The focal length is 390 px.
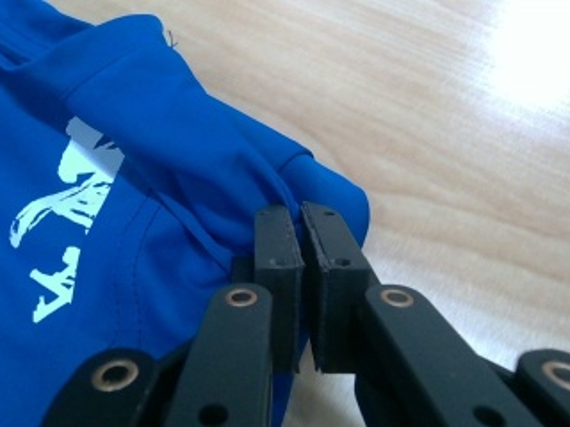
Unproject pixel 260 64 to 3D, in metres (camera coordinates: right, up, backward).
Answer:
(-0.010, 0.060, -0.157)

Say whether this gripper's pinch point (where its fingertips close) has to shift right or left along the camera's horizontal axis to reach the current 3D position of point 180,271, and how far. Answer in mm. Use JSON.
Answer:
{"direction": "left", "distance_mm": 28}

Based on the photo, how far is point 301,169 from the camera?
0.359 feet

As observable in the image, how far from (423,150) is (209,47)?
3.79 inches

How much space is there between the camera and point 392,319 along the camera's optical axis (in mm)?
65

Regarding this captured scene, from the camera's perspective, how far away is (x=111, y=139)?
12.4 cm

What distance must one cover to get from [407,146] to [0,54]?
166mm

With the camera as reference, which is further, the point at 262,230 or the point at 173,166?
the point at 173,166

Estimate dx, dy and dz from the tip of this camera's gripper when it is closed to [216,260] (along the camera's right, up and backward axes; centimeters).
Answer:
(-1.9, -0.6, 1.3)

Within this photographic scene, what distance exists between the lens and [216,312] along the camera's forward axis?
0.066 m

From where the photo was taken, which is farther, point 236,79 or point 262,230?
point 236,79

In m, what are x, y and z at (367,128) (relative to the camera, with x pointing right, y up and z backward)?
(0.030, 0.031, -0.142)

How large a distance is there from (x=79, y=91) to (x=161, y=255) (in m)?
0.075

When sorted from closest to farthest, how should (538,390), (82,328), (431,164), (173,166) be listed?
(538,390) → (82,328) → (173,166) → (431,164)

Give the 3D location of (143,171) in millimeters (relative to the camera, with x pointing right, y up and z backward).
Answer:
(-43, 13, -116)

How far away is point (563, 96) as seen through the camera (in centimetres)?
15.0

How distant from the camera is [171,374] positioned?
0.060 metres

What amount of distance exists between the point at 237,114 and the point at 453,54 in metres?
0.094

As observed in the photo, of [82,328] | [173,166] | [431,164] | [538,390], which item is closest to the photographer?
[538,390]

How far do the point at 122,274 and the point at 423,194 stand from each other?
0.312 feet

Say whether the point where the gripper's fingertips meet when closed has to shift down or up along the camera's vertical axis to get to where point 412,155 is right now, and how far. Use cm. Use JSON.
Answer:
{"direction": "up", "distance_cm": 2.6}

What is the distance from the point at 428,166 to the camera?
13.5 centimetres

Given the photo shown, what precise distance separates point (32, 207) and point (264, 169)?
0.226ft

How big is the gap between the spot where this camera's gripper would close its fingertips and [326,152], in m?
0.039

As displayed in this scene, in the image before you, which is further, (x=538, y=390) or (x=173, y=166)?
(x=173, y=166)

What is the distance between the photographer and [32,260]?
0.319 feet

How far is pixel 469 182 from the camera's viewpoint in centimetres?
13.2
